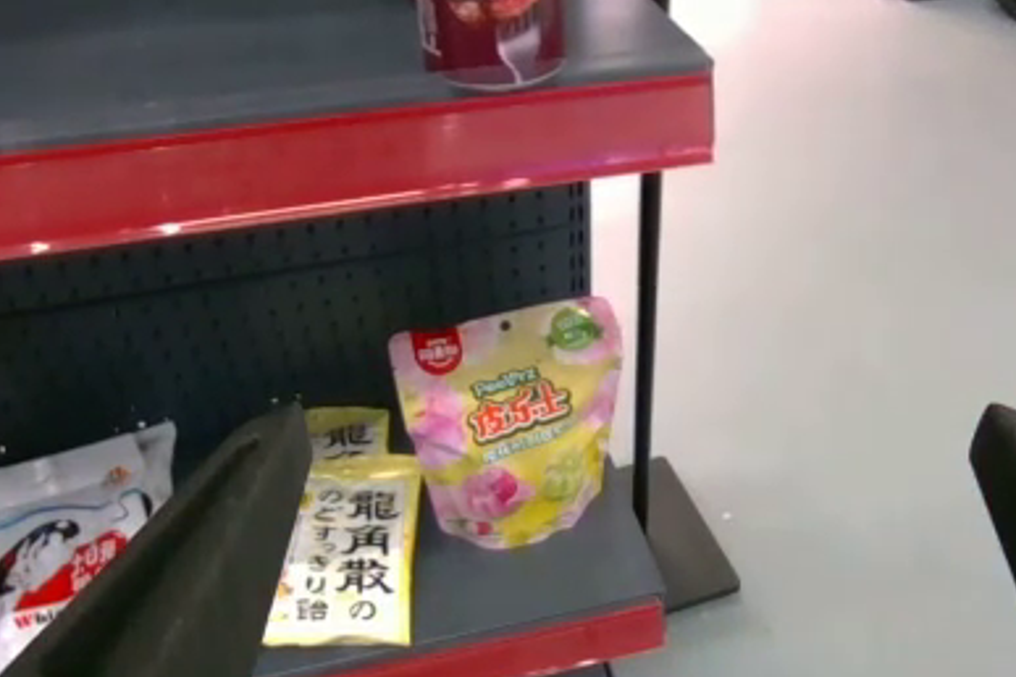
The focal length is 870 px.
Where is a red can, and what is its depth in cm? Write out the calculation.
Pixel: (494, 32)
Opposite edges: (423, 41), (563, 41)
Apparent size = 563 - 423 = 140 px
True size ≈ 6.0 cm
Distance = focal length * true size / apparent size = 870 * 6.0 / 140 = 37.3 cm
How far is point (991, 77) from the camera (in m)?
2.54
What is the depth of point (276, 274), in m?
0.74
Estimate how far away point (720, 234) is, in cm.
200.5
